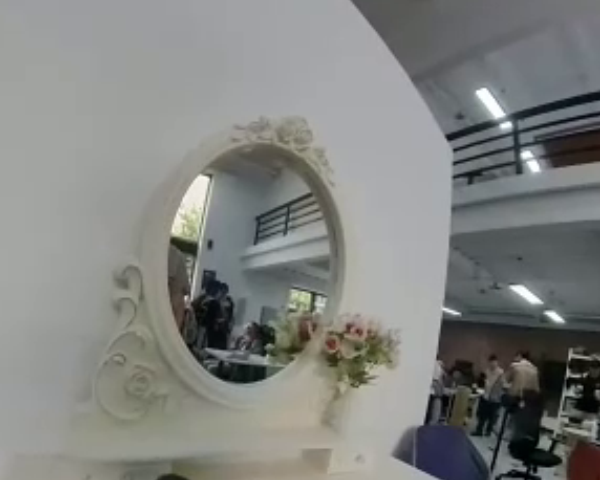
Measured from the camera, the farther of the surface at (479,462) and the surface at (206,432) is the surface at (479,462).
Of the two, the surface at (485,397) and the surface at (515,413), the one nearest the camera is the surface at (515,413).
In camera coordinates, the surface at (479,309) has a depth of 577.8 centimetres.
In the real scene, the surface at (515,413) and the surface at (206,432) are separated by 354.8 centimetres, point to point.
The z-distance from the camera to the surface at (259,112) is 81.4 centimetres.
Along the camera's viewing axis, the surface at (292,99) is 88.8 centimetres out.
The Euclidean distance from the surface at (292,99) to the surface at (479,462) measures 146.7 centimetres.
